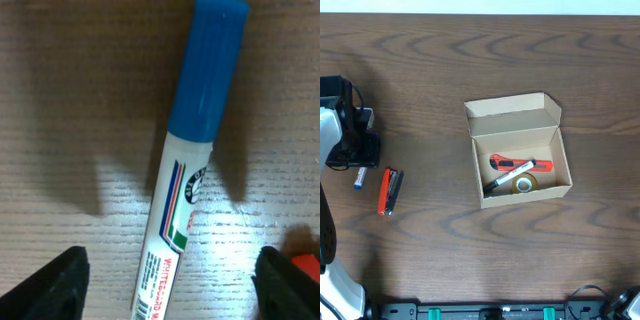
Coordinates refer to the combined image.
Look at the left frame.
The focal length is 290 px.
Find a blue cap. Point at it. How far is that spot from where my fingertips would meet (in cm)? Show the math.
Where the fingertips would meet: at (166, 262), depth ≈ 9.5 cm
Blue cap: at (208, 76), depth ≈ 7.9 cm
Ahead = object depth − fingertip depth = 7.9 − 9.5 = -1.6 cm
Right of the fingertips ≈ 1.2 cm
Down from the fingertips ≈ -5.7 cm
Distance = √(ahead² + right² + down²) = √((-1.6)² + 1.2² + (-5.7)²) = 6.0 cm
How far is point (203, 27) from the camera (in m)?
0.075
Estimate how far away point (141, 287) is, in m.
0.110
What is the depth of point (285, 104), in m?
0.095
